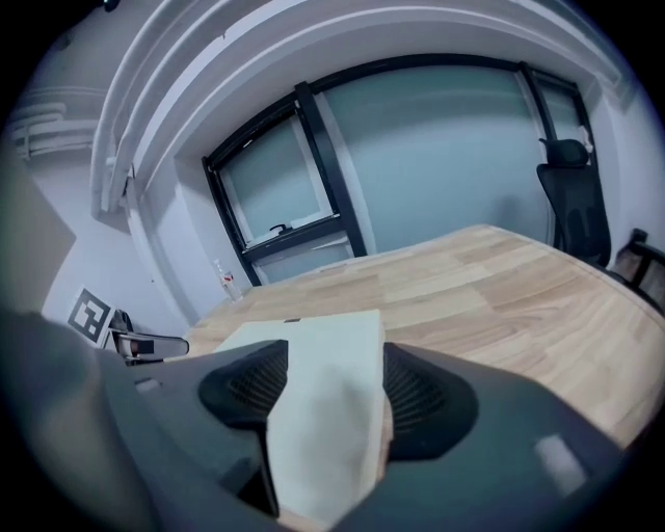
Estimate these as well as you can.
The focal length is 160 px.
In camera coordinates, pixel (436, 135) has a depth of 66.2cm.
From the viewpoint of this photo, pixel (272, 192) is 100.5cm away.
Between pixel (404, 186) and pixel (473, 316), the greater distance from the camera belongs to pixel (404, 186).
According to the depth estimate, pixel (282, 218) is 106.5cm from the camera.
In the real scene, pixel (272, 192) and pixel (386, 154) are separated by 77.8cm, point to point.
